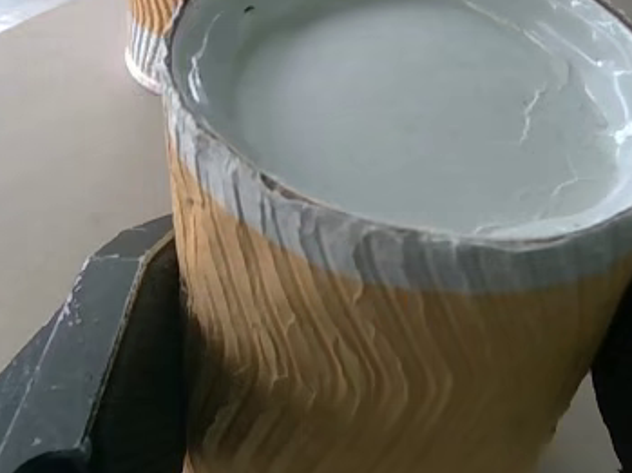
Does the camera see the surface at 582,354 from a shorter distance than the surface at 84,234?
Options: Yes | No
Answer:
Yes
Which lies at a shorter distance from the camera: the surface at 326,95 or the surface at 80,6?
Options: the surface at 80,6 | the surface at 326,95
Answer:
the surface at 326,95
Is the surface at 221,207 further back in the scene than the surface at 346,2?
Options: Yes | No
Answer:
No
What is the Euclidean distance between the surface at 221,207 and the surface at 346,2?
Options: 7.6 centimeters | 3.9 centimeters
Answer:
3.9 centimeters
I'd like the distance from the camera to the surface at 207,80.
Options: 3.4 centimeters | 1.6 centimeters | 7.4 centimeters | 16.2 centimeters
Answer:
7.4 centimeters
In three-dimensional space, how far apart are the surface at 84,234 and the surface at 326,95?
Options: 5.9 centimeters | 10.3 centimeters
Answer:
10.3 centimeters
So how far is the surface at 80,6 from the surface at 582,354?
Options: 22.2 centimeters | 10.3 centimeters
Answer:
22.2 centimeters
